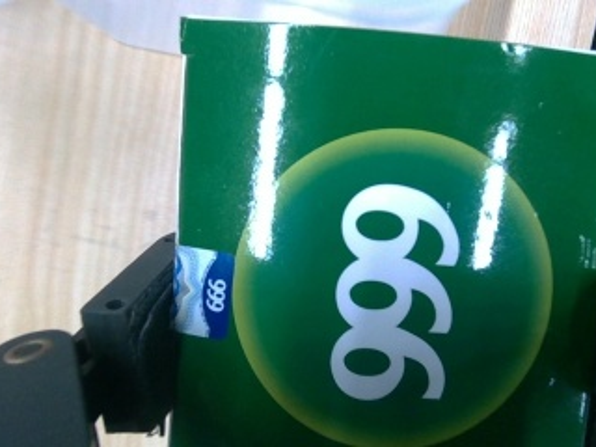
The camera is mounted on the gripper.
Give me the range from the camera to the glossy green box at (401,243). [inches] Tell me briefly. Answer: Roughly 2.7 inches from the viewpoint.
